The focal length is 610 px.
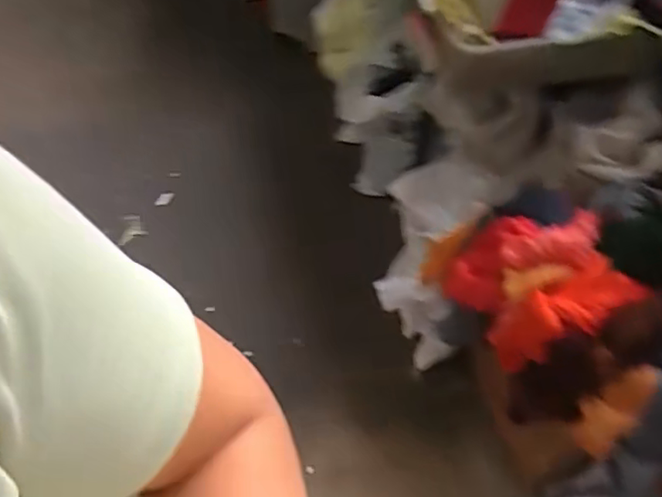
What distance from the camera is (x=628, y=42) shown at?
0.991 m

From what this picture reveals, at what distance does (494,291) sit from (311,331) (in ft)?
1.626

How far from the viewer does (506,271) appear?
1.057 m

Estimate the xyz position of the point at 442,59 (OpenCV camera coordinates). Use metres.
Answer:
(0.200, -0.339, 1.113)

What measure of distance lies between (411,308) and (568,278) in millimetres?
457

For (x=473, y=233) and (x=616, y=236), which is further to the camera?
(x=473, y=233)

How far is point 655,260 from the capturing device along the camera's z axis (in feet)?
3.085

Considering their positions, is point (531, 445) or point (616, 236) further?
point (531, 445)

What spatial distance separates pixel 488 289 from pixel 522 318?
9.0 cm

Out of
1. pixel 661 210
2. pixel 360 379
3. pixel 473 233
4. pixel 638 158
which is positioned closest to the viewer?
pixel 661 210

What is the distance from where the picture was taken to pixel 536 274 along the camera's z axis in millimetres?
1019

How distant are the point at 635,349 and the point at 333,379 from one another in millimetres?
694

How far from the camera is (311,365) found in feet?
4.699

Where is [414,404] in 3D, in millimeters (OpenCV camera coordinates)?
(193, 363, 1408)

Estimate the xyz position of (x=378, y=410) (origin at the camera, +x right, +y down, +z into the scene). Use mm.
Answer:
(111, 380, 1412)

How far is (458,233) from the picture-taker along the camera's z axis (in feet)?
4.051

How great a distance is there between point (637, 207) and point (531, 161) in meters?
0.309

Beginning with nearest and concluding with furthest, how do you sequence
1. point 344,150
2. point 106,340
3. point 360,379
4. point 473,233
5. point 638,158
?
1. point 106,340
2. point 638,158
3. point 473,233
4. point 360,379
5. point 344,150

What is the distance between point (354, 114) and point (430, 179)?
0.364 metres

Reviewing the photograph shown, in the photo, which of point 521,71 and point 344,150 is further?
point 344,150

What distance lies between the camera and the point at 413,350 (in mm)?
1427

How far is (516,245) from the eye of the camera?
1038 millimetres

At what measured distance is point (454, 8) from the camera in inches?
39.44
